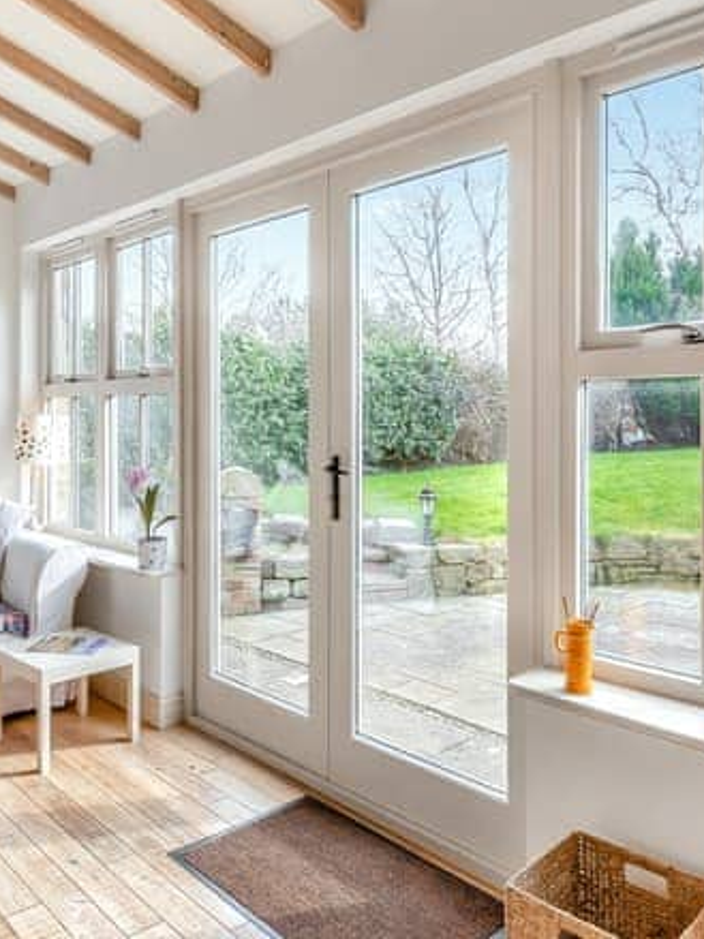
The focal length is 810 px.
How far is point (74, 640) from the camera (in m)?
3.299
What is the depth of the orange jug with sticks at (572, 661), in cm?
202.1
